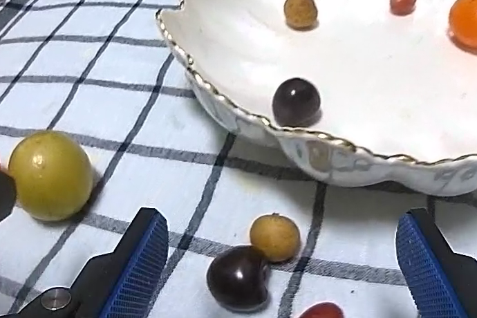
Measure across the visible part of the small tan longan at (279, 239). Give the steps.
Real size ~ 2.6 cm
Edges: (257, 217), (296, 256)
Size in the image = sqrt((296 - 257)**2 + (256 - 217)**2) = 55 px
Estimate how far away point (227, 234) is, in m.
0.20
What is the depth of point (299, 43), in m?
0.31
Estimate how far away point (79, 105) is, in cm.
27.1
